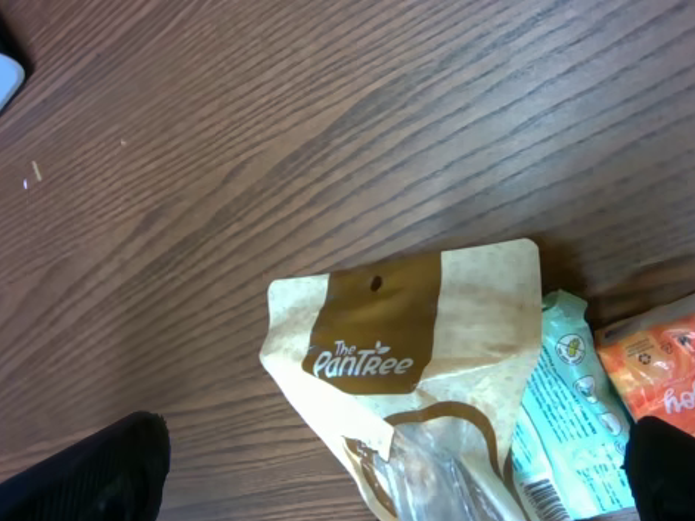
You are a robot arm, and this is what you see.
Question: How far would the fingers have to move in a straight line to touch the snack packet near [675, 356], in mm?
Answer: 141

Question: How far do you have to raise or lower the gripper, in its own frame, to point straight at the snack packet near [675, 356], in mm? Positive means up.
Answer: -40

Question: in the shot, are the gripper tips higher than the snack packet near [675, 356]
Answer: no

